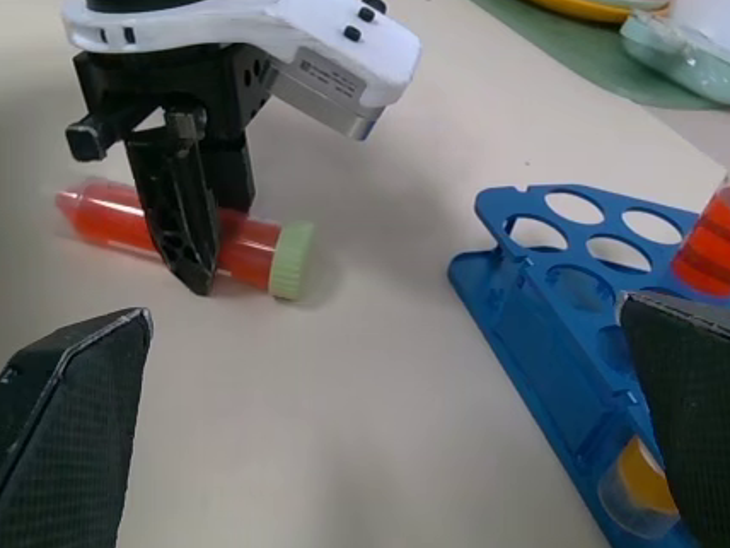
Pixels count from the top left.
Taking depth into account, what's the distance between the point at x=662, y=390 and the point at x=357, y=58, in m?
approx. 0.151 m
What distance is the point at x=555, y=313 from the camera at, in m?
approx. 0.245 m
I want to know how far the point at x=399, y=89 is from the camera. Answer in m.
approx. 0.218 m
what is distance of the point at x=662, y=390 to the camera
Answer in m.
approx. 0.091 m
Estimate the distance between the camera and the point at x=533, y=204. Answer in m.
approx. 0.302 m
I want to know how far the point at x=229, y=531 is from the camera. Answer in m.
approx. 0.204 m
From the point at x=555, y=313, how far is the point at x=533, y=204, in m?
approx. 0.072 m
I want to know how far the point at x=399, y=89 is from the point at x=580, y=373. Answer in m.
approx. 0.113 m
